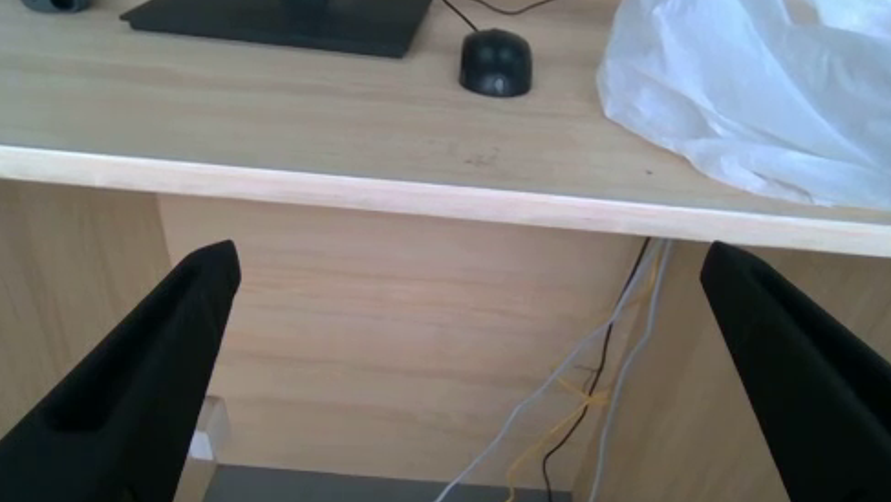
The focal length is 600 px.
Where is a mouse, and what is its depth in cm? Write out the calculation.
Position in the image: (494, 54)
Endpoints: (461, 63), (531, 63)
Apparent size = 531 - 461 = 70 px
True size ~ 4.7 cm
Distance from the camera = focal length * true size / apparent size = 600 * 4.7 / 70 = 40.3 cm
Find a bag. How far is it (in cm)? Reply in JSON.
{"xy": [800, 68], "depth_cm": 28.4}
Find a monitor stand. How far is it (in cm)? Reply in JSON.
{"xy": [291, 8], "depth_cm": 48.8}
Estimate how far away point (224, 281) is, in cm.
12.0
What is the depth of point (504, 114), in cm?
37.4
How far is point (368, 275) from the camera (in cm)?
87.2
